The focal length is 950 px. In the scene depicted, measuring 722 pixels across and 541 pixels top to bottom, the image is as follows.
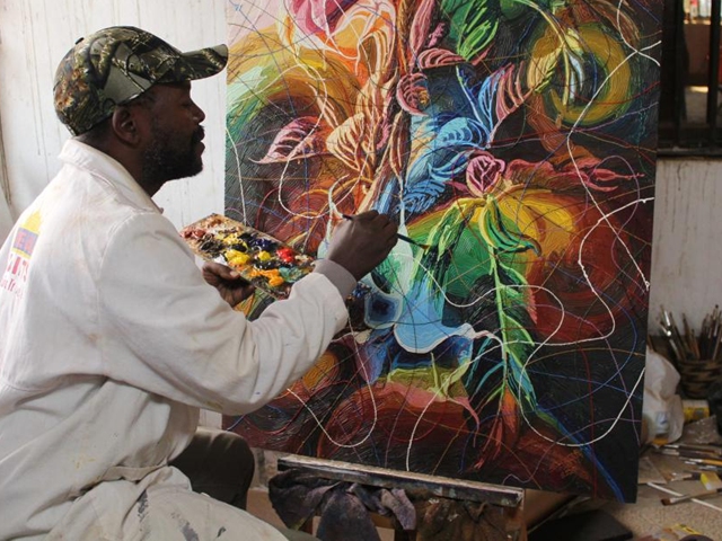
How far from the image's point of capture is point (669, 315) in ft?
10.5

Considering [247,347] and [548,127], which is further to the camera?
[548,127]

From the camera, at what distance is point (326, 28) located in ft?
6.96

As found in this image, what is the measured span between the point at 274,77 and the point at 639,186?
0.85m

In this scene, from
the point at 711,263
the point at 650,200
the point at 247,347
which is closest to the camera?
the point at 247,347

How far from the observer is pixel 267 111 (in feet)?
7.21

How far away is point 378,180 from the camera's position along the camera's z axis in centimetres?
211

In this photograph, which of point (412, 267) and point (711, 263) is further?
point (711, 263)

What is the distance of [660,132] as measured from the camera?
3185 millimetres

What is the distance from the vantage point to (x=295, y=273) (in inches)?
81.3

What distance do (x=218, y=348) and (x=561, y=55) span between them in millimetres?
947

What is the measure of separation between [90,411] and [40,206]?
37 centimetres

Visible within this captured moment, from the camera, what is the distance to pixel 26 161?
9.34 feet

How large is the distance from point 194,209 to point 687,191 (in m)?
1.61

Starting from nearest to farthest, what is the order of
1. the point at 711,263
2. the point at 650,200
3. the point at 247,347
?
the point at 247,347 → the point at 650,200 → the point at 711,263

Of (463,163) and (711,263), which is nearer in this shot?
(463,163)

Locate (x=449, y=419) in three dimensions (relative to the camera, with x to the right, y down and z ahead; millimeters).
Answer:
(196, 331, 2103)

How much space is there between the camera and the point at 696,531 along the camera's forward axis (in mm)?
2539

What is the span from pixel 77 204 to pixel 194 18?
4.07ft

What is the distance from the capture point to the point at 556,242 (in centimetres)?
198

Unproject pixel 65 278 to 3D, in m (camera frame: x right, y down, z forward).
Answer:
(-0.46, 0.01, 1.47)

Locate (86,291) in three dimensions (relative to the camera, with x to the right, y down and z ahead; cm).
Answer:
(-42, 3, 146)

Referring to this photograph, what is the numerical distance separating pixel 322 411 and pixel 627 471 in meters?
0.69
